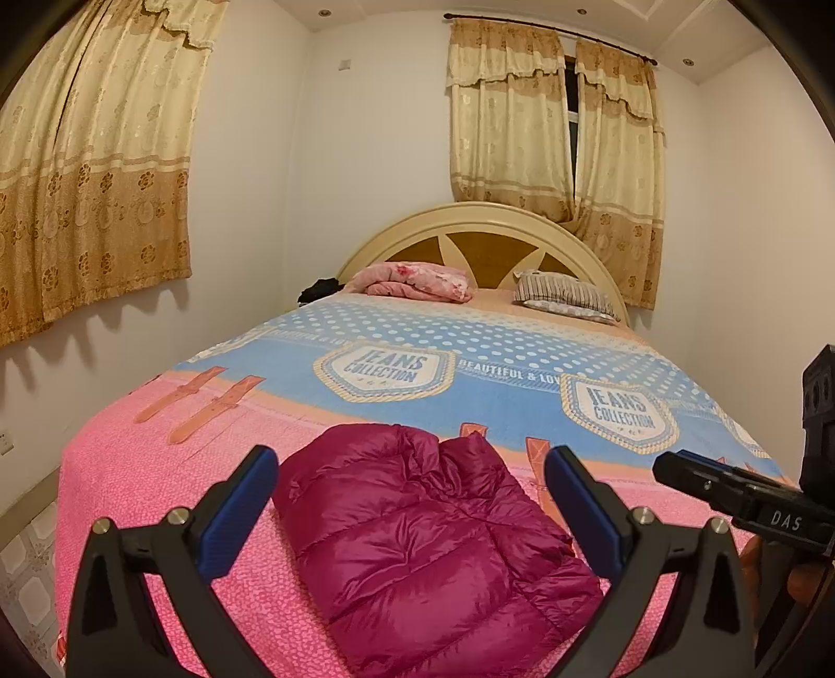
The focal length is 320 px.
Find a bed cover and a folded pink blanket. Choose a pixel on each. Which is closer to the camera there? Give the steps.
Bed cover: at (156, 495), depth ≈ 27.6 cm
Folded pink blanket: at (417, 281), depth ≈ 143.3 cm
Compare the depths: 27.6 < 143.3
Answer: bed cover
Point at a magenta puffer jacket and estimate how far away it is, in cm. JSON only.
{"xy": [428, 543], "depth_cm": 24.1}
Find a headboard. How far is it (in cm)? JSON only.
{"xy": [480, 224], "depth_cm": 177.1}
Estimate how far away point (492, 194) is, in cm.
175.4
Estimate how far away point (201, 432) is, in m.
0.412
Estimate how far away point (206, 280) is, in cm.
139.5
